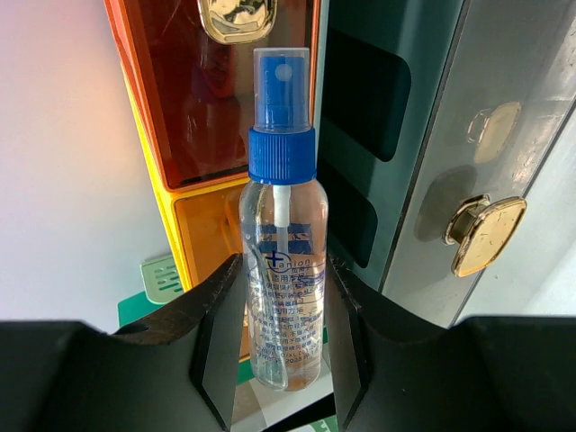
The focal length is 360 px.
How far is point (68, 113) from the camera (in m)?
0.34
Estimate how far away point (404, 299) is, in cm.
33.3
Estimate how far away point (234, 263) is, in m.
0.13
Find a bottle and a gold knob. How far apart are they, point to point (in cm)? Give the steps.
Bottle: at (283, 200), depth ≈ 11.8 cm
Gold knob: at (482, 227), depth ≈ 13.5 cm
Offset across the image ≈ 7.7 cm
Depth offset = 13.5 − 11.8 = 1.7 cm
Total distance = √(offset across the image² + depth offset²) = √(7.7² + 1.7²) = 7.9 cm
